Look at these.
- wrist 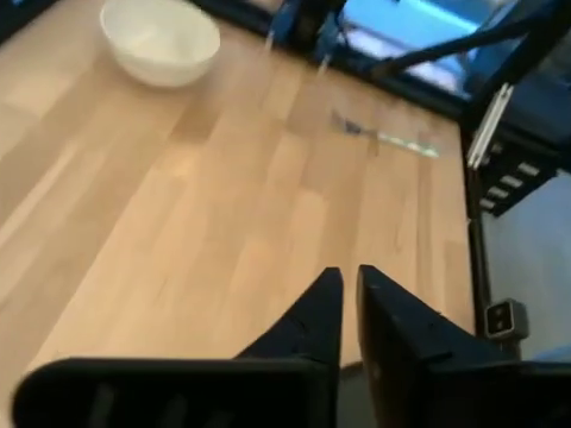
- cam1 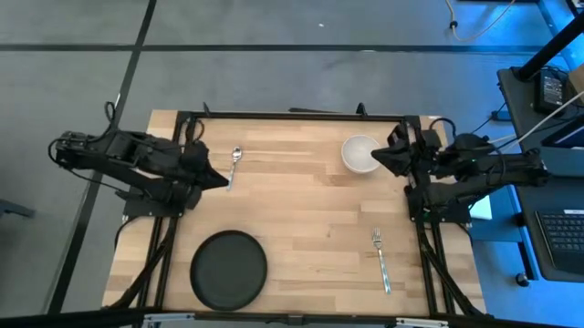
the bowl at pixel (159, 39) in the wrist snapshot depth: 59.1 cm
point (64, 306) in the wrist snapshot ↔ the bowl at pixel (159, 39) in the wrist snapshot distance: 41.0 cm
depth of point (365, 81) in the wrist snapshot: 74.1 cm
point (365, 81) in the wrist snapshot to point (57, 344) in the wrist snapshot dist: 64.7 cm
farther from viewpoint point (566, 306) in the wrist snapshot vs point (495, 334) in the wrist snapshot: point (566, 306) in the wrist snapshot
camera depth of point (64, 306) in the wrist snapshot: 38.1 cm
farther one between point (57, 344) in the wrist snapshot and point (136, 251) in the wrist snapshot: point (136, 251) in the wrist snapshot
